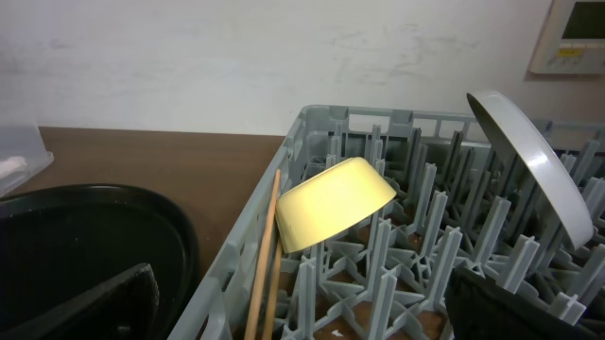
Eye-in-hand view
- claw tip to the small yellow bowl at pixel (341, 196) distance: 159 mm
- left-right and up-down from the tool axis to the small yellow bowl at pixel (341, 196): right by 33 mm, then down by 53 mm
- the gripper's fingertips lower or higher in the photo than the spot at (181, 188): lower
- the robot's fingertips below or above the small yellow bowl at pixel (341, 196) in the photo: below
